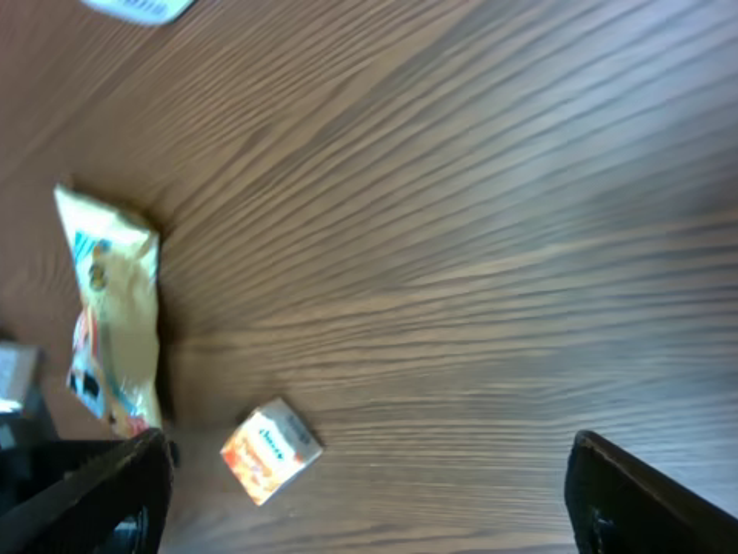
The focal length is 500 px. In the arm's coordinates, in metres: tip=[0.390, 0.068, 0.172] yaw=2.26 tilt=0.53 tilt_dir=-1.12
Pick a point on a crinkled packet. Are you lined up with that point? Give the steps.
Crinkled packet: pixel (113, 239)
Where the gripper would land: (548, 250)
Error right in the picture ≈ -0.303 m
Error up in the picture ≈ -0.028 m, after correcting for the viewing angle (in raw pixels, the point is above the landing spot)
Picture right, in the arm's axes = (cos(yaw), sin(yaw)) = (cos(2.26), sin(2.26)) = (-0.636, 0.772)
Picture up, in the arm's axes = (-sin(yaw), cos(yaw)) = (-0.772, -0.636)
Move = error right * picture right + error up * picture up = -0.303 * (-0.636, 0.772) + (-0.028) * (-0.772, -0.636) = (0.214, -0.216) m
New position = tip + move = (0.390, 0.068) + (0.214, -0.216) = (0.604, -0.148) m
Distance to move = sqrt(0.214^2 + (-0.216)^2) = 0.304 m
Lined up (within 0.02 m)? 0.304 >= 0.02, so no
